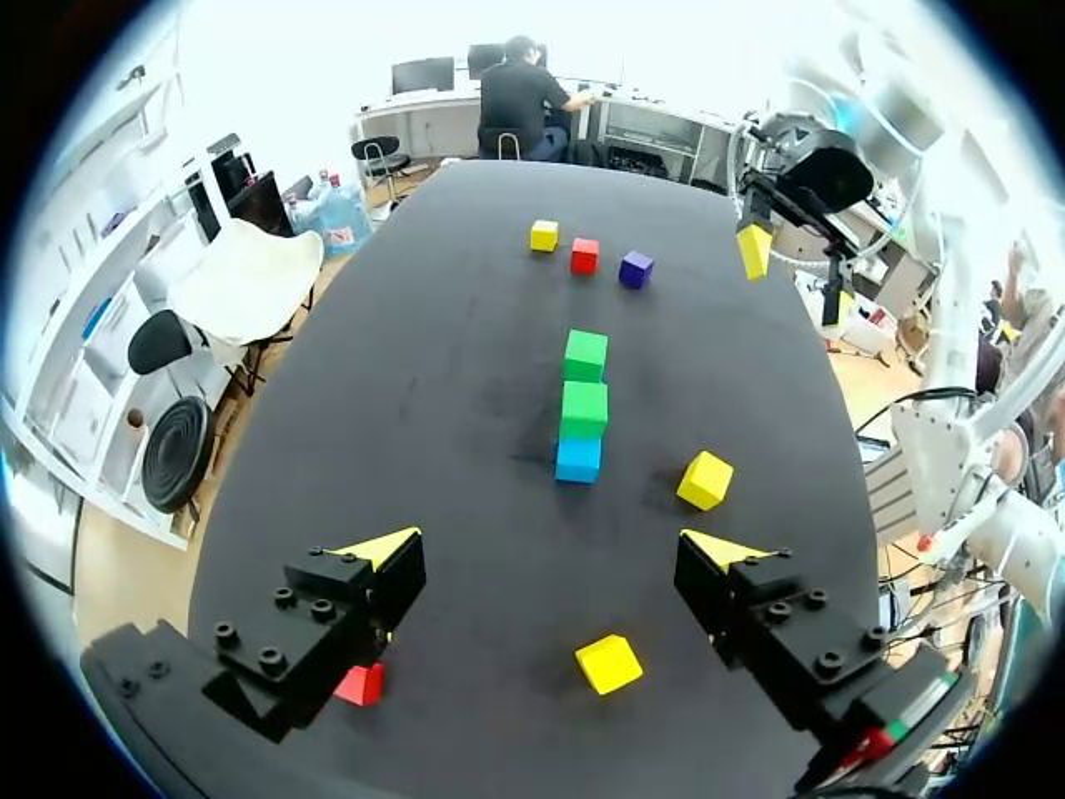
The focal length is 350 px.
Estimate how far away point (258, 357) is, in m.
0.91
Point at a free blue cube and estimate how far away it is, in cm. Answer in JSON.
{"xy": [578, 453], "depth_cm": 24.6}
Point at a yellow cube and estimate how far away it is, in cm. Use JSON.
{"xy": [608, 661], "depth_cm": 17.0}
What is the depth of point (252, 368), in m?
1.09
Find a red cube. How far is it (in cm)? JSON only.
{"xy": [586, 248], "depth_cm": 38.5}
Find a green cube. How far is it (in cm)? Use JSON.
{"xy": [583, 398], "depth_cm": 23.6}
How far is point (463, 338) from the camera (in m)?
0.34
